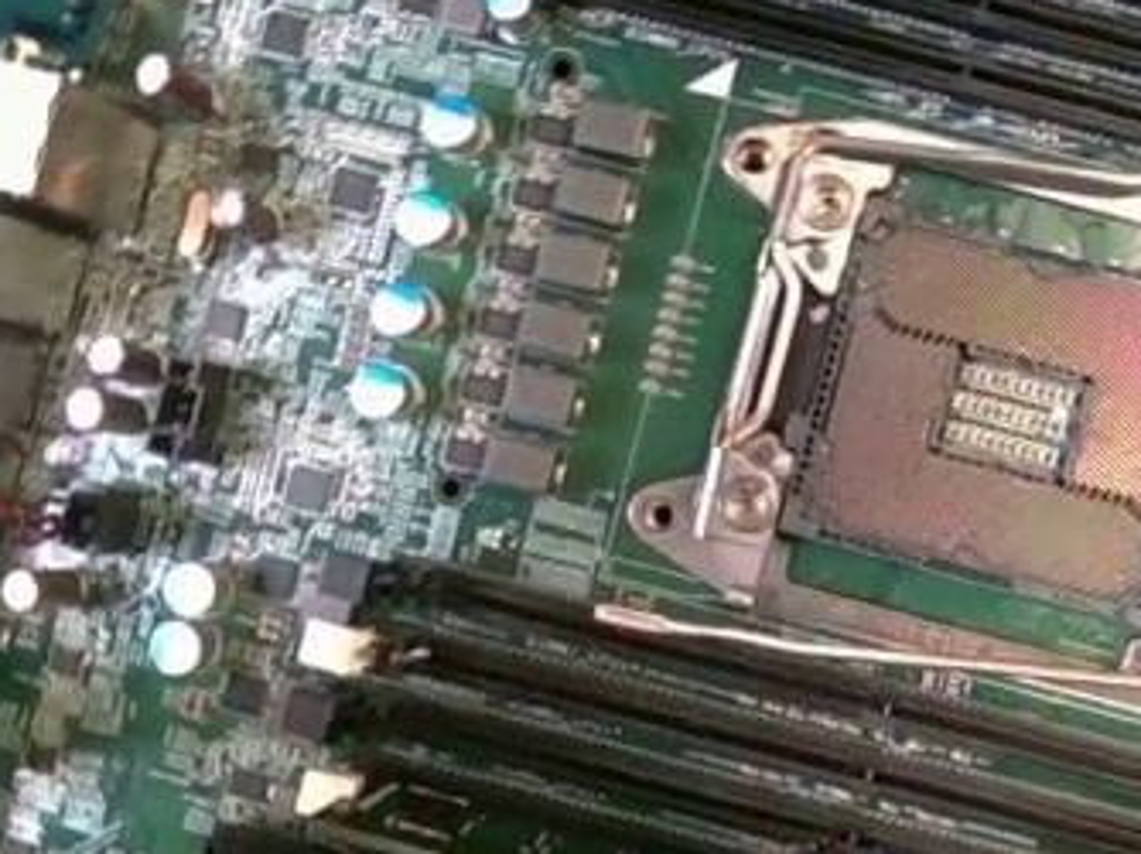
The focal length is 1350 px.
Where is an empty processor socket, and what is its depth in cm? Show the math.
Location: (1002, 408)
Edge pixels: (971, 572), (1048, 257)
Apparent span = sqrt((1048 - 971)^2 + (572 - 257)^2) = 324 px
Real span ≈ 4.9 cm
Distance = focal length * real span / apparent span = 1350 * 4.9 / 324 = 20.4 cm
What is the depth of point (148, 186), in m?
0.21
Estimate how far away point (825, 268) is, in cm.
20.3
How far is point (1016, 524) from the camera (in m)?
0.20
